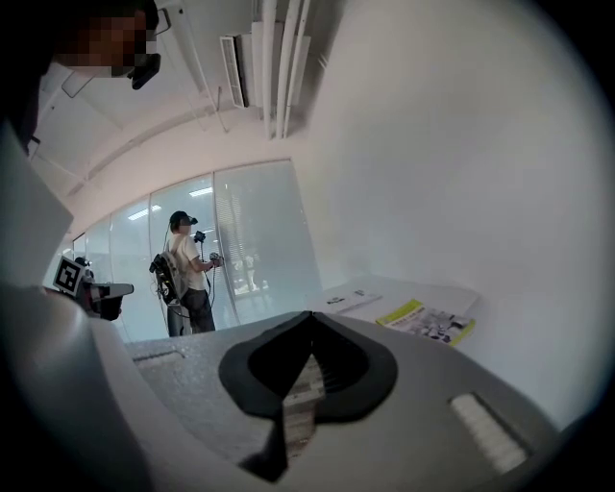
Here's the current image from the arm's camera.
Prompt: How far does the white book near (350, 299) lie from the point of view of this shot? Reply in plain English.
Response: The camera is 0.69 m from the white book near (350, 299).

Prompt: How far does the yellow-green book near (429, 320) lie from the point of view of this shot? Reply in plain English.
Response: The camera is 0.33 m from the yellow-green book near (429, 320).

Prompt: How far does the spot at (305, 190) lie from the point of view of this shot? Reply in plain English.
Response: The camera is 1.74 m from the spot at (305, 190).

